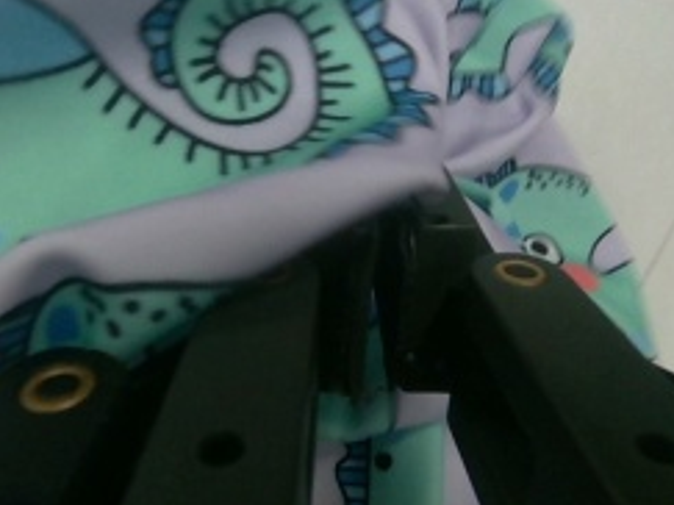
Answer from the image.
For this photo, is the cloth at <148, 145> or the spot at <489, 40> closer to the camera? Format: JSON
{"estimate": "cloth at <148, 145>"}
